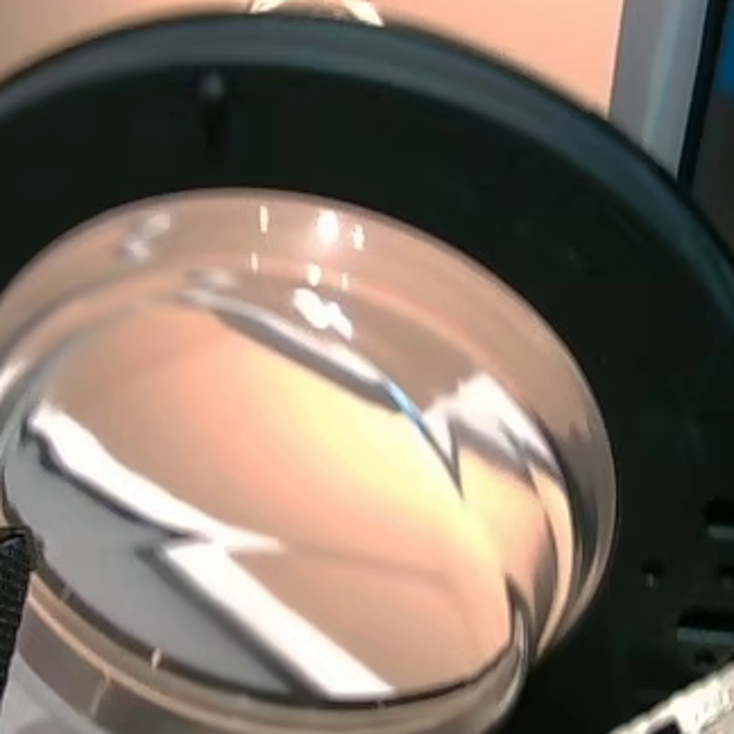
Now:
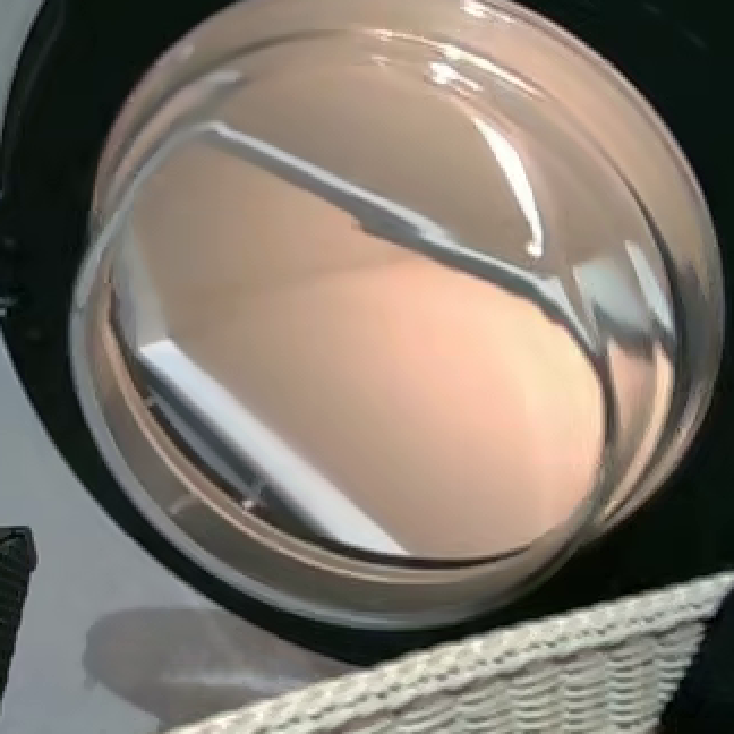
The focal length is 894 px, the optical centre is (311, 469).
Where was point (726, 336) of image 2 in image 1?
[619, 503]
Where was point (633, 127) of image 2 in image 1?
[514, 332]
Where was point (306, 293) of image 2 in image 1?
[205, 512]
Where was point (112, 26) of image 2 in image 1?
out of view
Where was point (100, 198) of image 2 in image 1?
out of view
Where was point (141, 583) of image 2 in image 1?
hidden
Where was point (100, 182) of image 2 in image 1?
out of view
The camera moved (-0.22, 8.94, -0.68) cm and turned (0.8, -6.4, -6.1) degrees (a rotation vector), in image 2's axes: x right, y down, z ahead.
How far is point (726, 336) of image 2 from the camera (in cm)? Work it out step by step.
Same point in image 1: (619, 503)
Lens distortion: small
Corrected for the turn = (619, 503) rotated by (-0.8, 6.4, 6.1) degrees = (729, 557)
Parallax in y = 557 - 336 = 221 px
Pixels from centre = 557 - 469 = 88 px
Depth = (focal length * move down - pixels from centre * move ahead) / parallax = (894 * 8.94 - 88 * (-0.68)) / 221 = (7992.36 - (-59.84)) / 221 = 8052.2 / 221 = 36.4 cm
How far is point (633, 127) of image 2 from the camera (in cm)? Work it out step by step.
Same point in image 1: (514, 332)
Lens distortion: small
Corrected for the turn = (514, 332) rotated by (-0.8, 6.4, 6.1) degrees = (635, 369)
Parallax in y = 369 - 127 = 242 px
Pixels from centre = 369 - 469 = -100 px
Depth = (focal length * move down - pixels from centre * move ahead) / parallax = (894 * 8.94 - (-100) * (-0.68)) / 242 = (7992.36 - 68) / 242 = 7924.36 / 242 = 32.7 cm
